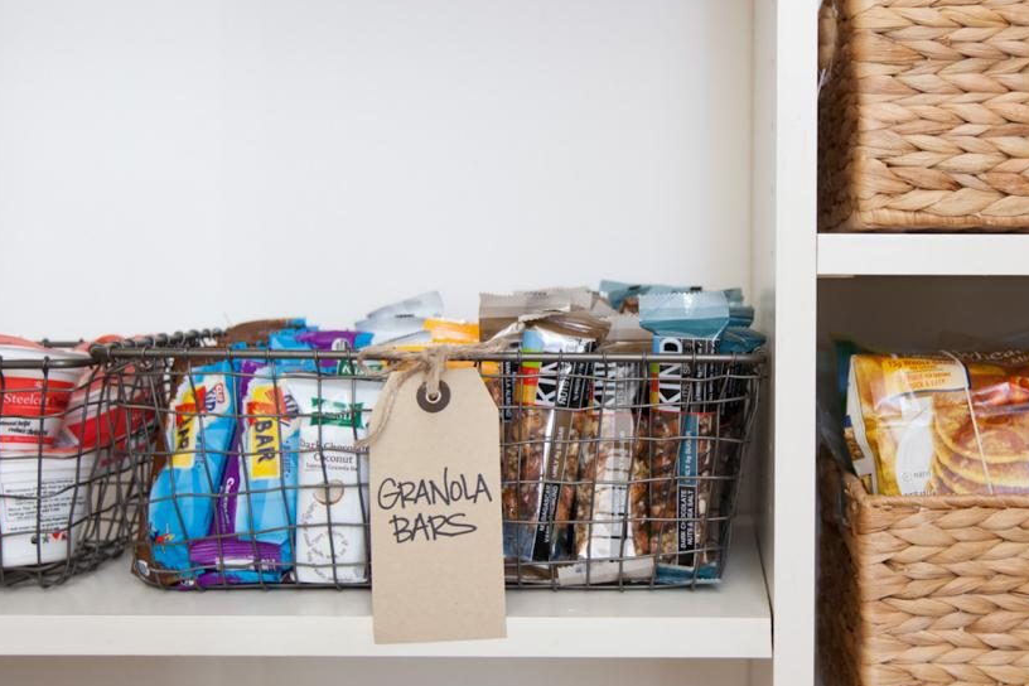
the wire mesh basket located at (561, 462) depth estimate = 0.613 m.
